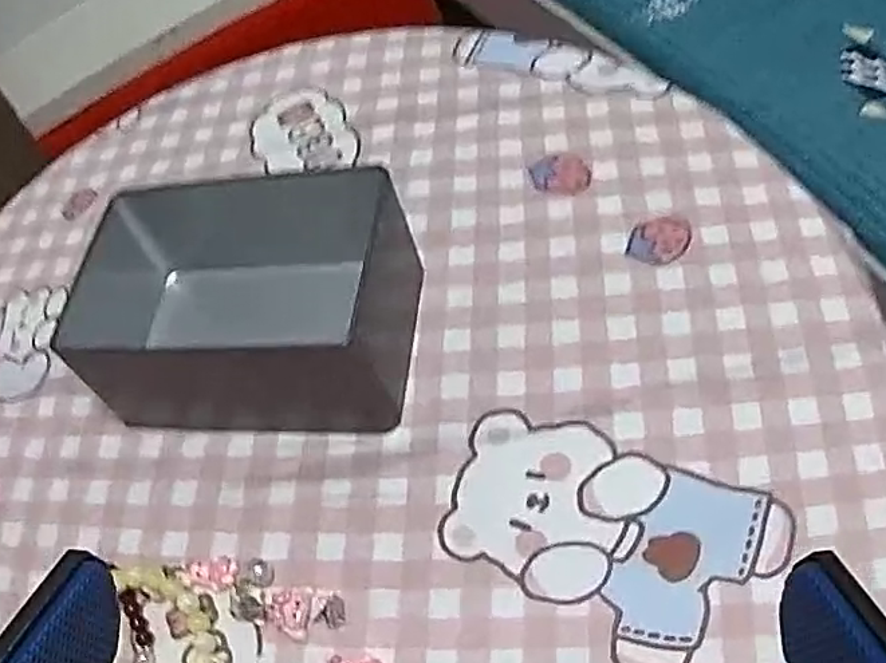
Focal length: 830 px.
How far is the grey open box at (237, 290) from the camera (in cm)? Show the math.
True span ≈ 11.6 cm
Edge pixels: (235, 432), (239, 176)
Span in the image = √((239 − 235)² + (432 − 176)²) = 256 px
Distance from the camera = focal length × true span / span in the image = 830 × 11.6 / 256 = 37.6 cm
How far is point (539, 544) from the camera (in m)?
0.31
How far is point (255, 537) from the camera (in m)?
0.34
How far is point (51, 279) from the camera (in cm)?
45.6
